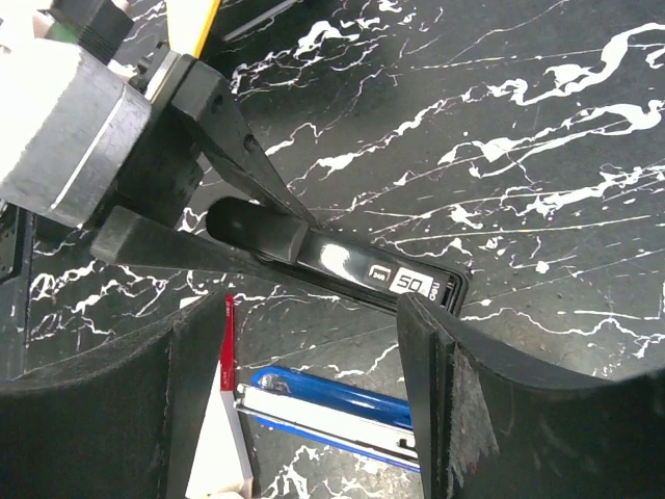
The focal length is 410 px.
what is distance of the spot at (417,376) to the camera
(Unit: centimeters)
=> 12.0 cm
what is distance of the spot at (74,396) to the camera
(Unit: centimeters)
=> 5.7 cm
what is distance of the spot at (241,161) to the camera
(Unit: centimeters)
=> 19.4 cm
what is distance of the spot at (273,395) to the camera
(Unit: centimeters)
=> 23.7 cm
